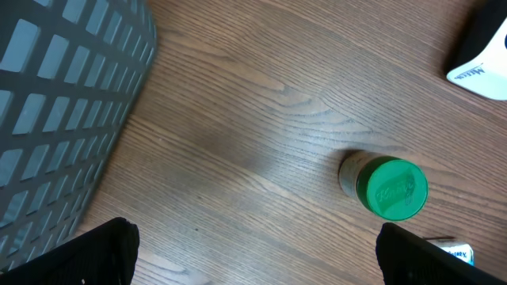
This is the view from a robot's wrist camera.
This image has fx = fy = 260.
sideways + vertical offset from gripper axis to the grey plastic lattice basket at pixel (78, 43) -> 113 mm left, 58 mm up
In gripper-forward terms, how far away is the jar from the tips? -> 148 mm
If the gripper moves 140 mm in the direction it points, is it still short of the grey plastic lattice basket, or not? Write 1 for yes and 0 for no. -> 0
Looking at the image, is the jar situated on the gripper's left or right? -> right
